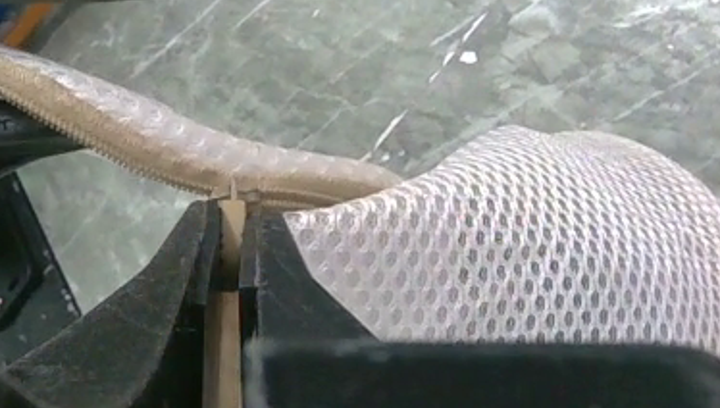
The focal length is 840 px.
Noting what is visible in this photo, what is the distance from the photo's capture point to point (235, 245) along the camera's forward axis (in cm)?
12.4

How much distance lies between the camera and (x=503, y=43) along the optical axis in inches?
15.04

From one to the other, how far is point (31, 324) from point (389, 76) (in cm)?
27.8

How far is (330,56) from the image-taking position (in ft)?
1.440

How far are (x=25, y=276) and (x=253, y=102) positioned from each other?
0.194 meters

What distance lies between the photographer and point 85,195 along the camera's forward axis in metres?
0.526

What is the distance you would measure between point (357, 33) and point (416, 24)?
0.117 ft

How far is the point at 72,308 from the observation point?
49.6 centimetres

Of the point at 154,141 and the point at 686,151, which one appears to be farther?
the point at 686,151

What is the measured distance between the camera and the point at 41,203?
21.74 inches

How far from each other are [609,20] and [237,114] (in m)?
0.208

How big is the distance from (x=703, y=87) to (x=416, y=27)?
0.460 feet

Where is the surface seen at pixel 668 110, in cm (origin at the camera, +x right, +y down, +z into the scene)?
(11.7, -3.7, 33.1)

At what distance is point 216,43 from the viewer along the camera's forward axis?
0.496 meters

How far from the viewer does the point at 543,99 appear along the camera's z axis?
14.25 inches

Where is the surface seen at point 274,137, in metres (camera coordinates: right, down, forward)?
(-0.047, -0.036, 0.445)

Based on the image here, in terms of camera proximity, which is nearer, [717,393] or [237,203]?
[717,393]

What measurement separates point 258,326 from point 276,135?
0.360 meters

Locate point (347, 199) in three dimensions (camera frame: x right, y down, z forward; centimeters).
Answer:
(-0.3, -0.1, 17.6)

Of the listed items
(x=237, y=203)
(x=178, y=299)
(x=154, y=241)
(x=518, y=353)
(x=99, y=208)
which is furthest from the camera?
(x=99, y=208)

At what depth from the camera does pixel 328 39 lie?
0.444 m

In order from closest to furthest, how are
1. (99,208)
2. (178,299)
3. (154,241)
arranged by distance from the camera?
(178,299)
(154,241)
(99,208)
